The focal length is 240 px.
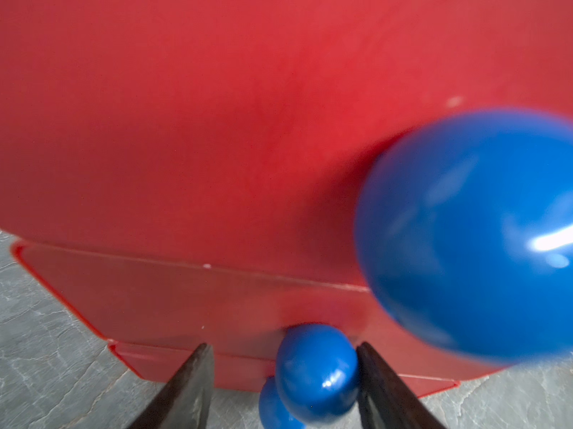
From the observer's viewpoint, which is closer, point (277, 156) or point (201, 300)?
point (277, 156)

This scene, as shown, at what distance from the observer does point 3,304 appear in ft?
0.59

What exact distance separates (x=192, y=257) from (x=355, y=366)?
2.51 inches

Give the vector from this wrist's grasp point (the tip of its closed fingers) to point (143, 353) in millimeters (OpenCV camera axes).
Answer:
(-70, 14, 24)

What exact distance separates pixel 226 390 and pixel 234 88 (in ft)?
0.63

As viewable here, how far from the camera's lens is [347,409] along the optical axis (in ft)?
0.26

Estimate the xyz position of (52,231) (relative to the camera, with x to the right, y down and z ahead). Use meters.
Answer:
(-0.060, 0.004, 0.060)

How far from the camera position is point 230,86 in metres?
0.04

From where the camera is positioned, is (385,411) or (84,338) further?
(84,338)

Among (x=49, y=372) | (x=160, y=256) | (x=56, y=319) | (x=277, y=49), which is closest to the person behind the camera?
(x=277, y=49)

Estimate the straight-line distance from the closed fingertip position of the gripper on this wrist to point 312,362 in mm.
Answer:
21

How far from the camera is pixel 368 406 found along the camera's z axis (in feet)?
0.27

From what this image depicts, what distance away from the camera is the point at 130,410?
15.5 cm

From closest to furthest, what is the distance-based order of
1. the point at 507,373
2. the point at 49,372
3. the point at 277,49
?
1. the point at 277,49
2. the point at 49,372
3. the point at 507,373

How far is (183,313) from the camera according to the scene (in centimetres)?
8.6

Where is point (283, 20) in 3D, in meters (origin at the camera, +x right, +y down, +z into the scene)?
(0.000, -0.027, 0.036)

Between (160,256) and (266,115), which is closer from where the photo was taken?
(266,115)

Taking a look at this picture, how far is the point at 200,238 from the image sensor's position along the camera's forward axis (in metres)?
0.06

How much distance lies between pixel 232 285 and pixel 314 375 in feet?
0.12

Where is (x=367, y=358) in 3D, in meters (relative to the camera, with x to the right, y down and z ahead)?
(0.028, 0.046, 0.082)

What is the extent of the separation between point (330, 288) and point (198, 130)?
54 millimetres

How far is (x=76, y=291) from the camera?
0.257ft

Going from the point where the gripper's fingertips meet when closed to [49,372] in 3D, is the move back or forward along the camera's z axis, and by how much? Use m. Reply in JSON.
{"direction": "forward", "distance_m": 0.065}

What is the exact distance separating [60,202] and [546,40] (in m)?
0.10

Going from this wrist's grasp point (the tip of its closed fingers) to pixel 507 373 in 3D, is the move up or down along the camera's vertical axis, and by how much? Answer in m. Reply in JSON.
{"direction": "down", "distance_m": 0.084}

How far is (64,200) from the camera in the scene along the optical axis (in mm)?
54

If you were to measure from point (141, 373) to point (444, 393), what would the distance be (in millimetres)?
231
